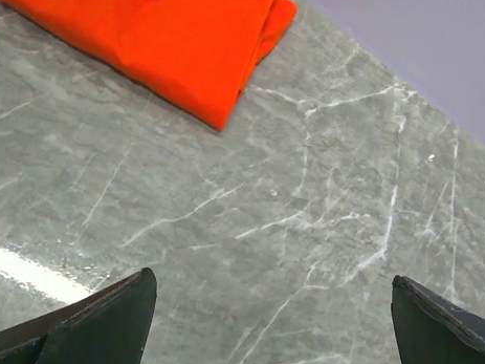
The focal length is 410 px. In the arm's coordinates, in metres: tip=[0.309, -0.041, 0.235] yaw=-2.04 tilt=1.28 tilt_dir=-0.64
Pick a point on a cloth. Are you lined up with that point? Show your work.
Cloth: pixel (191, 38)
Going straight down, the gripper lands at: (148, 337)
Offset right in the image ~ -0.006 m (measured parallel to the ground, though from here the point appears right of the landing spot)
Offset up in the image ~ 0.274 m
Image right, in the arm's axes = (cos(yaw), sin(yaw)) = (cos(-2.04), sin(-2.04)) = (-0.452, -0.892)
Image up, in the arm's axes = (-sin(yaw), cos(yaw)) = (0.892, -0.452)
Move = offset right * image right + offset up * image up = -0.006 * (-0.452, -0.892) + 0.274 * (0.892, -0.452) = (0.247, -0.118) m
Target = tip + move = (0.309, -0.041) + (0.247, -0.118) = (0.556, -0.159) m
Distance to move = sqrt(0.247**2 + (-0.118)**2) = 0.274 m
Lined up (within 0.02 m)? 0.274 >= 0.02, so no
